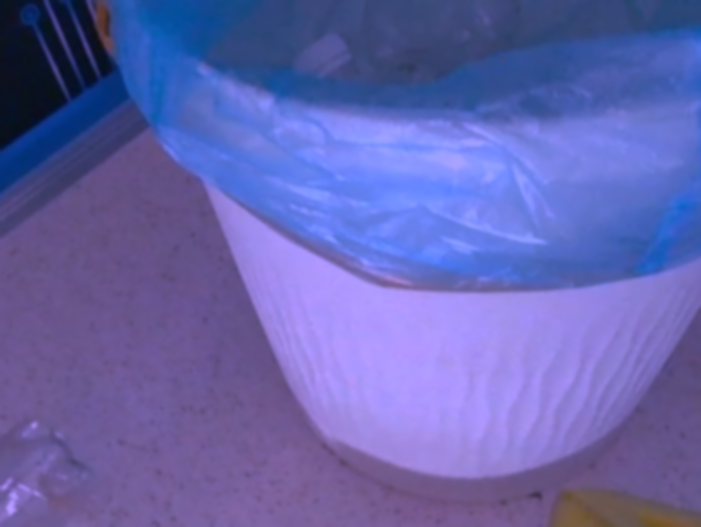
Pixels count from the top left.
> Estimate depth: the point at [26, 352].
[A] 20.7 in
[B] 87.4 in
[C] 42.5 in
[A]
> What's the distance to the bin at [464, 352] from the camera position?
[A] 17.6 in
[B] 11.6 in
[B]
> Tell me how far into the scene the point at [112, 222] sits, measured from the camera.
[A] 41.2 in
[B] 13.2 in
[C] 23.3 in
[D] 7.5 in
[C]
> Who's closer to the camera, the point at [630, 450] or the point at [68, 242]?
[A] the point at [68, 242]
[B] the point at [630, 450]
[B]
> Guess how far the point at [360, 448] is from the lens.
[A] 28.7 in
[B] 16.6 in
[B]
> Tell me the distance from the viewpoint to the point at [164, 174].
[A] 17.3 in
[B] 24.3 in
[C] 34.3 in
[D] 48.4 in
[B]
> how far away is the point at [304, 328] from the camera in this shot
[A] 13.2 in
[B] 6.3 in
[A]
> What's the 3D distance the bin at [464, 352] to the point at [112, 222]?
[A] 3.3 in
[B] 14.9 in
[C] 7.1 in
[B]
